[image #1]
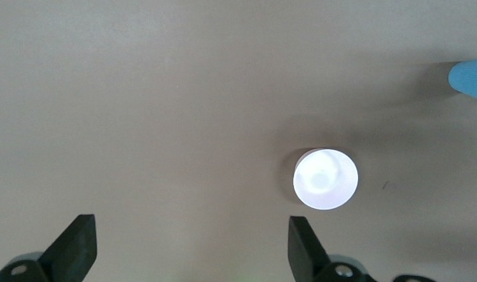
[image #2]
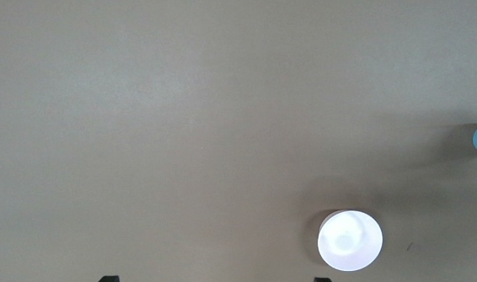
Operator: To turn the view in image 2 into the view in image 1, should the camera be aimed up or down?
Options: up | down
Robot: down
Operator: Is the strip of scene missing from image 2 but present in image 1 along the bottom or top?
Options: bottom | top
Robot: bottom
